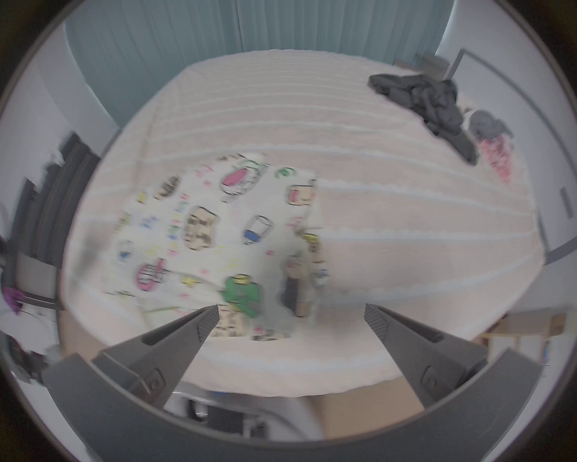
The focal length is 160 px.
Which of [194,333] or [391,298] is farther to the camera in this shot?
[391,298]

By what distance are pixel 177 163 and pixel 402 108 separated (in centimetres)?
61.6

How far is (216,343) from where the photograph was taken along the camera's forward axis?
14.3cm

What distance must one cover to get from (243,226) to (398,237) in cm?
20.1

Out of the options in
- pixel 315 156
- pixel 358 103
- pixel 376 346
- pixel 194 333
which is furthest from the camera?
pixel 358 103

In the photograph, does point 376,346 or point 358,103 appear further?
point 358,103

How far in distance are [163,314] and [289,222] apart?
0.612ft

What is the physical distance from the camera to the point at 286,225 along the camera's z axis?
17.1 centimetres

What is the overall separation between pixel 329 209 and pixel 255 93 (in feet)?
1.305

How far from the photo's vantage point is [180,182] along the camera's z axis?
0.162 m

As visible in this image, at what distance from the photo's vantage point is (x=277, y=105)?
302 mm

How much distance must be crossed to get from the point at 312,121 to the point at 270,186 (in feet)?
0.704

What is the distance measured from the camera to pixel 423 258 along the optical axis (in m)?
0.174

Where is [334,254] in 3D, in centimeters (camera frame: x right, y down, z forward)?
(5.5, 2.8, 18.0)

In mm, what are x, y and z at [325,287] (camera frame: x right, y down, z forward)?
(42, 62, 166)

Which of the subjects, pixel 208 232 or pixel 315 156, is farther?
pixel 315 156

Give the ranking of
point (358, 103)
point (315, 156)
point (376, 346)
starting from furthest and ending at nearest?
point (358, 103)
point (315, 156)
point (376, 346)

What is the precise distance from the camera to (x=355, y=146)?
24.7 centimetres

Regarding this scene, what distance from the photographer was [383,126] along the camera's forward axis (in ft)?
0.911

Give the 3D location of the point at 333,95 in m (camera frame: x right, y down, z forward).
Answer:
(0.123, -0.367, 0.329)

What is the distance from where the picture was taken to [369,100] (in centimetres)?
32.9

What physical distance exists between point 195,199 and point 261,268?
108 mm

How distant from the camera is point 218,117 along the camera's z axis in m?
0.291
